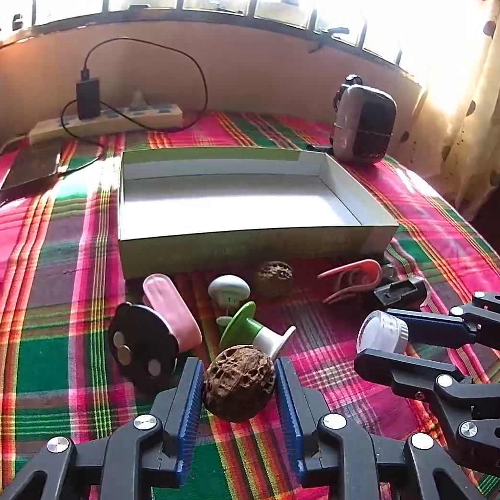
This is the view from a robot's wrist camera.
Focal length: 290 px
Operator: What's the actual width across the brown wrinkled walnut at x=238, y=383? No need to be exact.
Robot: 3 centimetres
Operator: Please estimate how far the brown wrinkled walnut at x=238, y=383 lies from the power strip at x=159, y=116. No need to be exact.
Robot: 44 centimetres
Operator: Next: the brown wrinkled walnut at x=238, y=383 or the power strip, which is closer to the camera?
Robot: the brown wrinkled walnut
